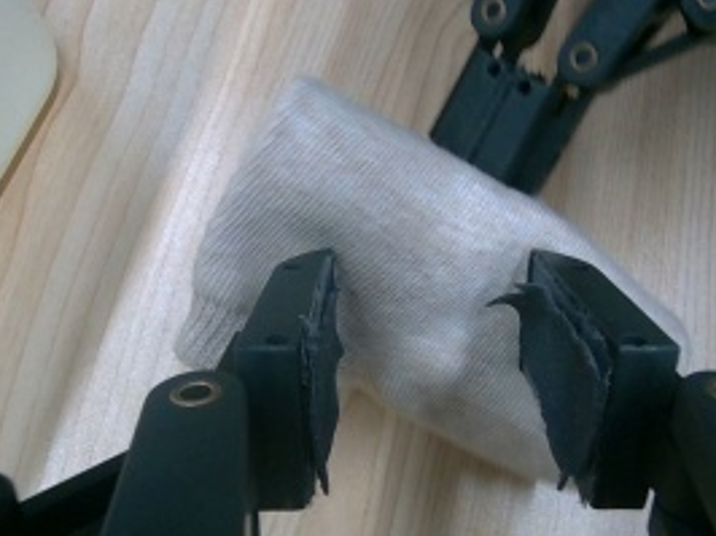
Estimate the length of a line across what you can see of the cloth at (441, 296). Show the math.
Physical size ≈ 4.2 cm
Edges: (387, 402), (499, 184)
Apparent size = sqrt((499 - 387)^2 + (402 - 184)^2) = 245 px
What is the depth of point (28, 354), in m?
0.143
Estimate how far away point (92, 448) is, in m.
0.136
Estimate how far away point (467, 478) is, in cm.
13.5
